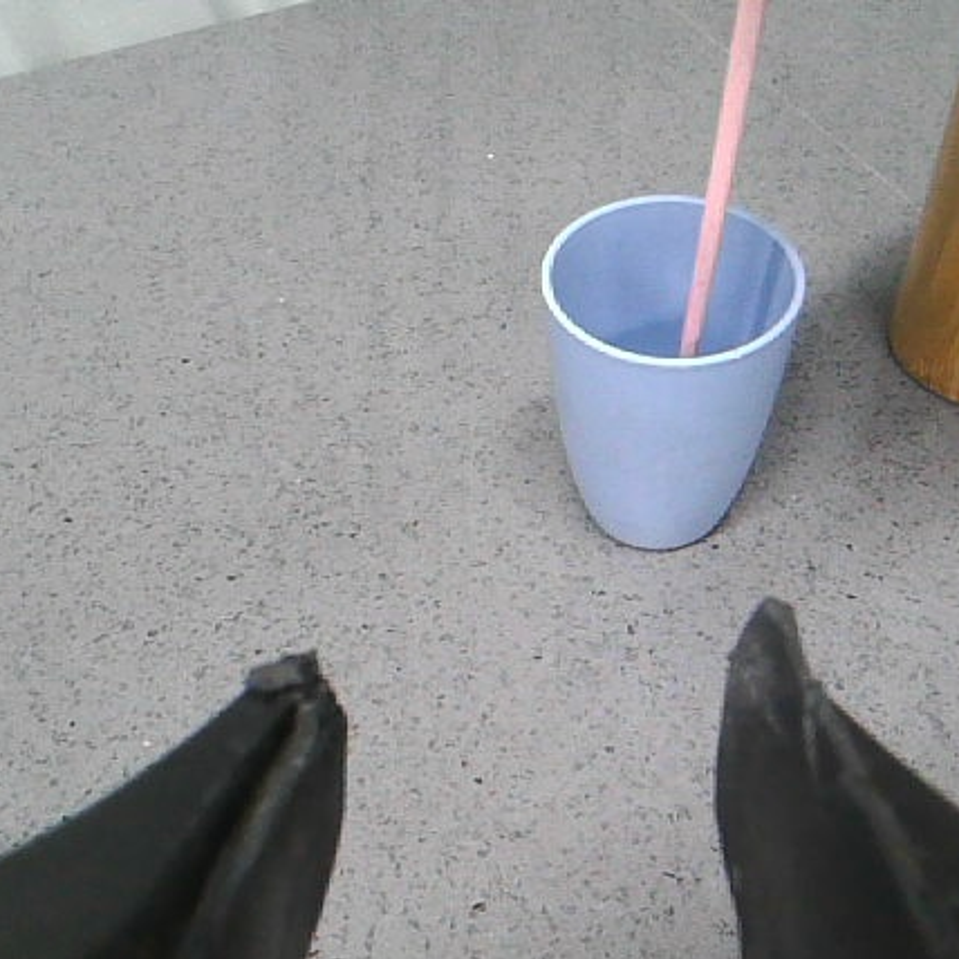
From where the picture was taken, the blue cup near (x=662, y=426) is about 32 centimeters away.
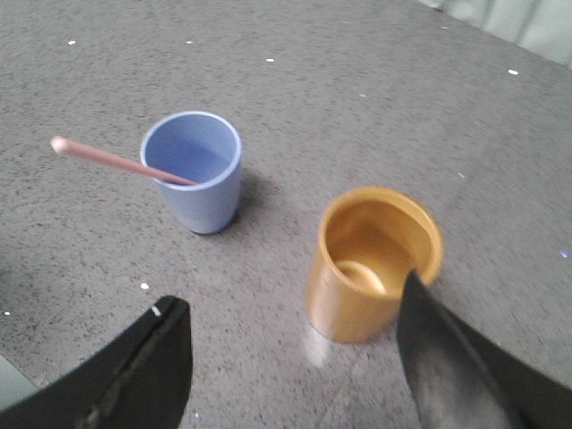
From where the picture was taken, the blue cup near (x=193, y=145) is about 39 centimeters away.
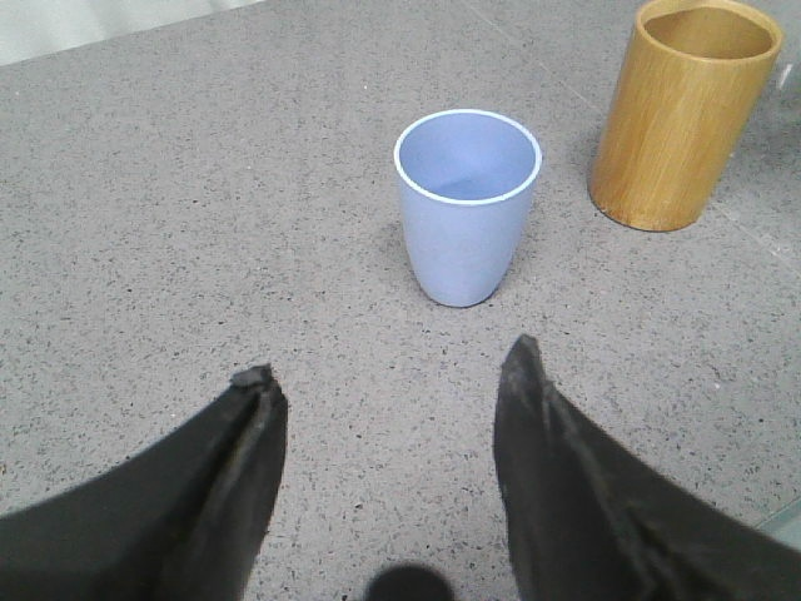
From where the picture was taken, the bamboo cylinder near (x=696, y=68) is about 34 centimeters away.
